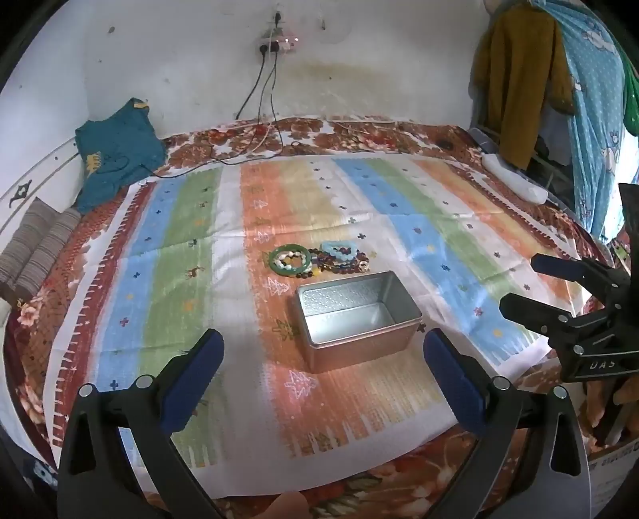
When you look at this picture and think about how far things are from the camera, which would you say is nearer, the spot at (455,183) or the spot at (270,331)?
the spot at (270,331)
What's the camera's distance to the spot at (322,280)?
404 mm
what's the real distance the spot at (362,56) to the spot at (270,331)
1192 mm
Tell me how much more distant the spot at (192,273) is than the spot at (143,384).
323 mm
